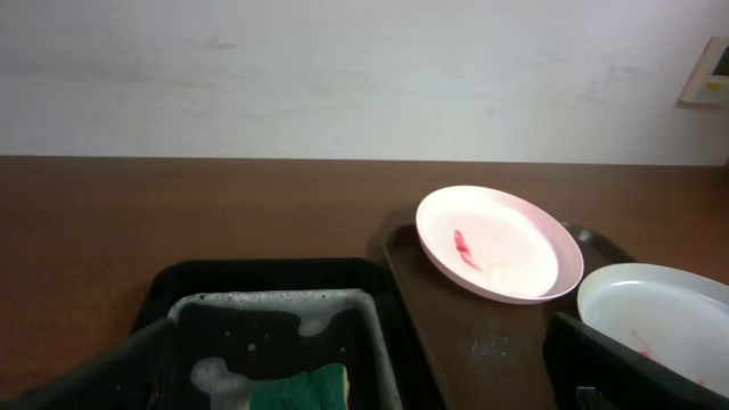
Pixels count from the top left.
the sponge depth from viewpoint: 24.0 cm
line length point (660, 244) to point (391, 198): 38.0 cm
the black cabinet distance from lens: Not in view
